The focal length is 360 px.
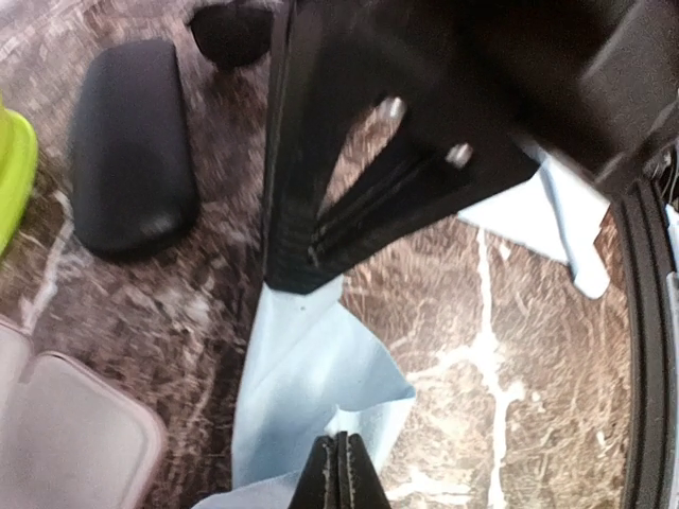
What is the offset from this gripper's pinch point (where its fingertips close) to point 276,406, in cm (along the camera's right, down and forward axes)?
(-2.0, -0.4, 2.1)

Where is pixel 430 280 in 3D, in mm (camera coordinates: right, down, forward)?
(48, 12, 170)

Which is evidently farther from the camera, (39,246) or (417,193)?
(39,246)

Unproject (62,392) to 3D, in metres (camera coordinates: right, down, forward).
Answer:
(-0.119, 0.060, 0.123)

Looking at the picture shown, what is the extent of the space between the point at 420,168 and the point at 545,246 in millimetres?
140

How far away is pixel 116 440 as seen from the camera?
121 mm

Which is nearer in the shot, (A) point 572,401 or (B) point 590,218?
(A) point 572,401

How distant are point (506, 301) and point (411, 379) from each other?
6.6 centimetres

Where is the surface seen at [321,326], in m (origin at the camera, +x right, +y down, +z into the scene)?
(-0.003, 0.023, 0.118)

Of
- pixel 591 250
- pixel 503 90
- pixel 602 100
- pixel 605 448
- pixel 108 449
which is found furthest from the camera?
pixel 591 250

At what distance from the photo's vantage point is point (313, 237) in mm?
100

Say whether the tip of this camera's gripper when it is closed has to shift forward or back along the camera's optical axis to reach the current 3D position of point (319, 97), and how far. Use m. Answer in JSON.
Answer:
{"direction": "back", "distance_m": 0.032}

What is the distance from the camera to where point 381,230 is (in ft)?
0.312

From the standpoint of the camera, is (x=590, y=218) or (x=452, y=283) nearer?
(x=452, y=283)

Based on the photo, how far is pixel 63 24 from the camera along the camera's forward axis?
0.779ft

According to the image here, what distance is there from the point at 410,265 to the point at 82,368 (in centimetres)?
15.5

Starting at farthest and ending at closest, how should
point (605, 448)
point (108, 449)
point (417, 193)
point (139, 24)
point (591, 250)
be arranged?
point (139, 24)
point (591, 250)
point (605, 448)
point (108, 449)
point (417, 193)

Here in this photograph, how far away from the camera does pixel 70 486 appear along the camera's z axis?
0.108 m

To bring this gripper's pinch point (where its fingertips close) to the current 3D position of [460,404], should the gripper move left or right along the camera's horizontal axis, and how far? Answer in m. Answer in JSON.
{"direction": "right", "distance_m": 0.056}

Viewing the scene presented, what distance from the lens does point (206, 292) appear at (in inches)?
6.13

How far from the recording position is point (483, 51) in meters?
0.051

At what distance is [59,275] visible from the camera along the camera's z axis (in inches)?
5.83

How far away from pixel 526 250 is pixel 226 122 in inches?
7.36

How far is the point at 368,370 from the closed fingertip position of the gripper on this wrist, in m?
0.030

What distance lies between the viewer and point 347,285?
0.540 feet

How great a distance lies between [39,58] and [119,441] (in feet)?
1.032

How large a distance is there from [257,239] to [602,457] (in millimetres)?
220
